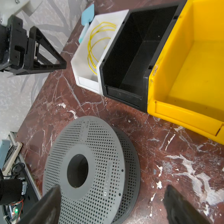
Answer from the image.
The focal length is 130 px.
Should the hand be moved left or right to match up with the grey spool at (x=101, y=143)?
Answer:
left
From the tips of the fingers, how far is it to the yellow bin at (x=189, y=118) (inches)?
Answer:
6.2
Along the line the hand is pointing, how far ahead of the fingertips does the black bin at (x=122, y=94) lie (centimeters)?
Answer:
19.9
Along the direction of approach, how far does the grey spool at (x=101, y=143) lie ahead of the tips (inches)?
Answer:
4.9
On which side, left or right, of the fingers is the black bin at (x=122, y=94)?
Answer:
right
